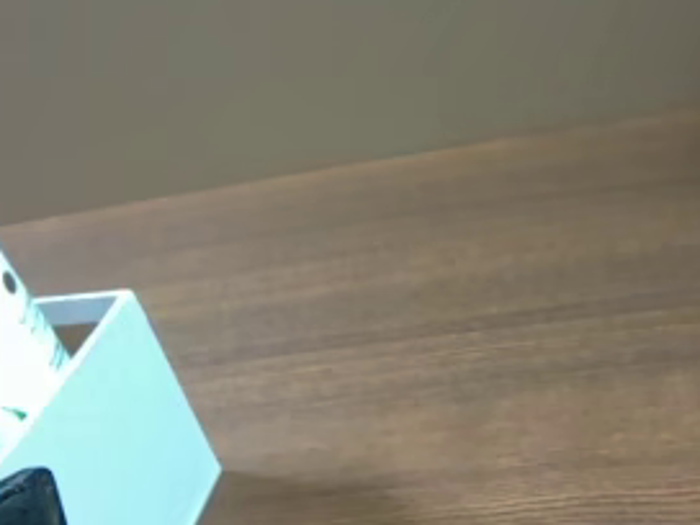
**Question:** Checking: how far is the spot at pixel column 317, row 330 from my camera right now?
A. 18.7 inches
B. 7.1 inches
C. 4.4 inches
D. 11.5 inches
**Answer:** A

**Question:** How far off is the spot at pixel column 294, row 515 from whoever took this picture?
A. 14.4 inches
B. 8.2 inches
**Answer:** A

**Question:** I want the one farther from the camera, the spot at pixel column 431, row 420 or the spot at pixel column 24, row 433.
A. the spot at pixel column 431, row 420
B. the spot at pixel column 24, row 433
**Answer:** A

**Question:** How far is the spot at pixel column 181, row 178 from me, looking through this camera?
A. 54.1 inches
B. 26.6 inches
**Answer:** B

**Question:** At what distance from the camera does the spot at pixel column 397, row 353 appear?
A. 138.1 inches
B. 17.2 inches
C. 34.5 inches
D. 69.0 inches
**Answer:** B

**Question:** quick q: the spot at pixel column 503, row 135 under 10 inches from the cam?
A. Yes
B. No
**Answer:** B

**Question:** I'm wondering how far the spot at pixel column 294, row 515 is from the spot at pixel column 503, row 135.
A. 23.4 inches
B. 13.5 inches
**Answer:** B

